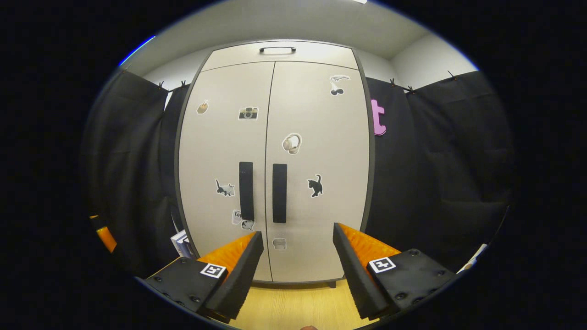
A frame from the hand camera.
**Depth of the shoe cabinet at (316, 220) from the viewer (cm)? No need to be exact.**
about 36 centimetres

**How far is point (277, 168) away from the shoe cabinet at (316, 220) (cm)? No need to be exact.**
about 19 centimetres

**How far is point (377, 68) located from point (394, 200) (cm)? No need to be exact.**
about 150 centimetres

